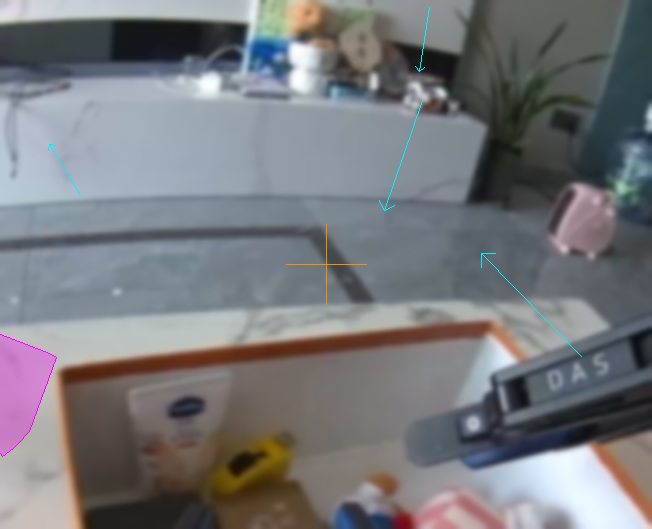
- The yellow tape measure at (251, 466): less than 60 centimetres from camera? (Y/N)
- Y.
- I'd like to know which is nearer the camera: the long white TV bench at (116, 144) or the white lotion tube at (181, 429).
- The white lotion tube.
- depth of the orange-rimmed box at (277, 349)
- 36 centimetres.
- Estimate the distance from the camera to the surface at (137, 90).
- 163 centimetres.
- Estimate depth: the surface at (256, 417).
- 38 centimetres.
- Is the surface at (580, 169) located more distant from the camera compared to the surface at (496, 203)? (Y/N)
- Y.
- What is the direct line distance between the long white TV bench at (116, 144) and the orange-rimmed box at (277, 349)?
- 141 centimetres.
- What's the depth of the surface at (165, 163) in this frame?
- 167 centimetres.
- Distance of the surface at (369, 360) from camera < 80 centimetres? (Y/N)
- Y.
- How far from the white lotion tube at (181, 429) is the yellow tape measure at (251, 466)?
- 5 centimetres.
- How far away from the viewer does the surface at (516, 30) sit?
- 212 centimetres.
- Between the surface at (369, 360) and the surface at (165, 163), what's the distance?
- 141 centimetres.
